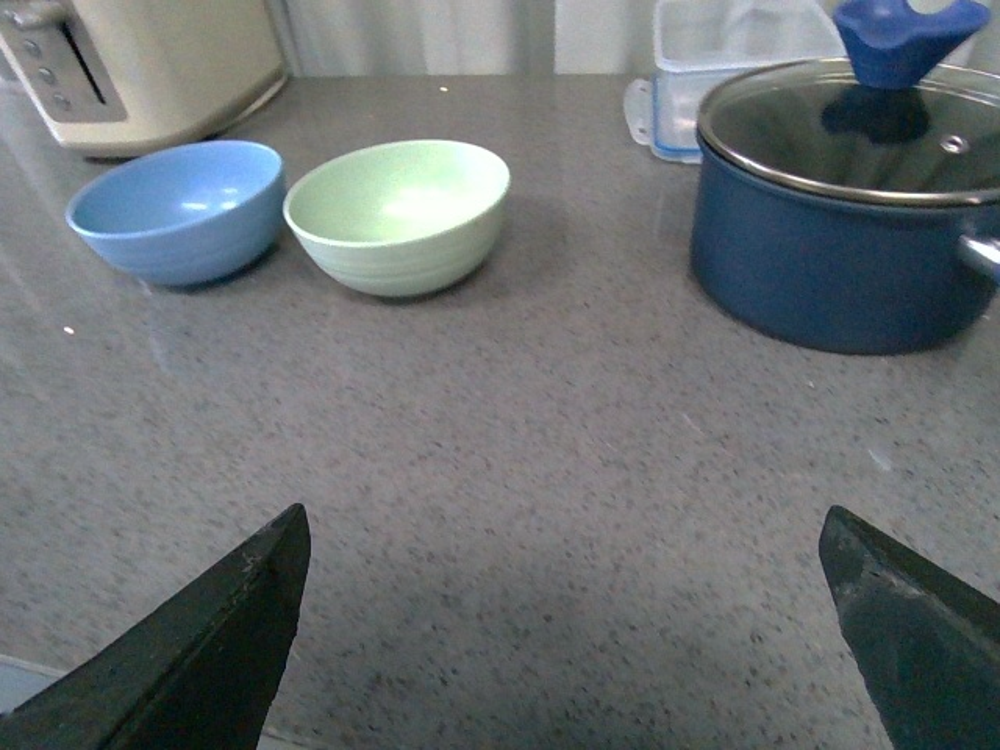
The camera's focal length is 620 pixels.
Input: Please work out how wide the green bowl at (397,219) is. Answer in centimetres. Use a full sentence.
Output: From the image, the width of the green bowl at (397,219) is estimated at 12.1 centimeters.
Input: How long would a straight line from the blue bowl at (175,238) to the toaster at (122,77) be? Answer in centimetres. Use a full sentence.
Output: The distance from the blue bowl at (175,238) to the toaster at (122,77) is 26.5 centimeters.
